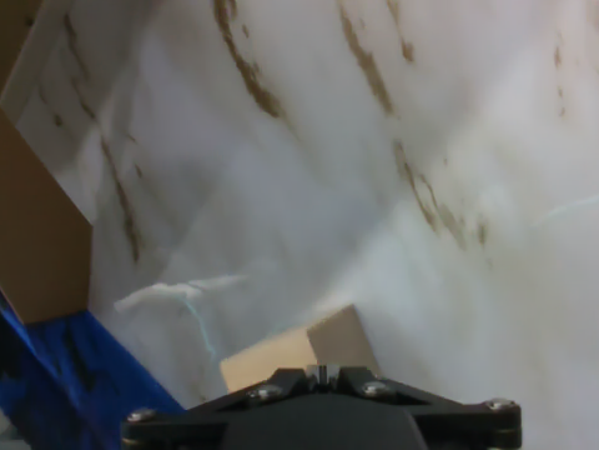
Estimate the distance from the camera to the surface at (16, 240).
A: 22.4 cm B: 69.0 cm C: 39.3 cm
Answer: C
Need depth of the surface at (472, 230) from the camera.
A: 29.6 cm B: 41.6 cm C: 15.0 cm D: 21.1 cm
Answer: A
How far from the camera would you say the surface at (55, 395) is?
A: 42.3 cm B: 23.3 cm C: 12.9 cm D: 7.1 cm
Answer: A
